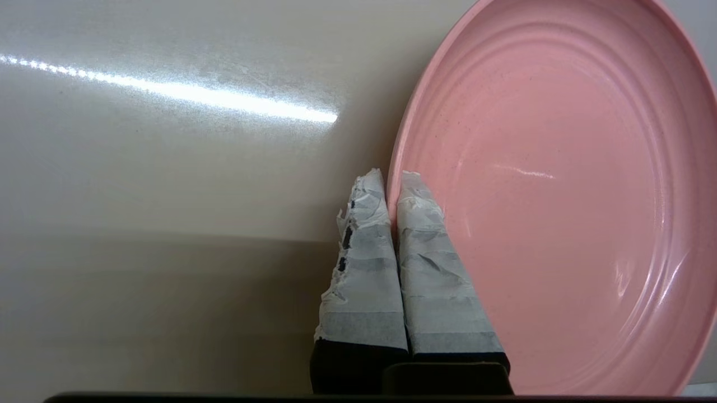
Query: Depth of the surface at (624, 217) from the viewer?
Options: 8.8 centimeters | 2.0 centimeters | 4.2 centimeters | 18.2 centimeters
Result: 18.2 centimeters
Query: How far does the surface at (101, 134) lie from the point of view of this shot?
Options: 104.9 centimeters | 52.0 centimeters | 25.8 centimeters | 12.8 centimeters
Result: 12.8 centimeters
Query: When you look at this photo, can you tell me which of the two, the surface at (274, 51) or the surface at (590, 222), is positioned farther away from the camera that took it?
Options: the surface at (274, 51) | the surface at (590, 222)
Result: the surface at (590, 222)
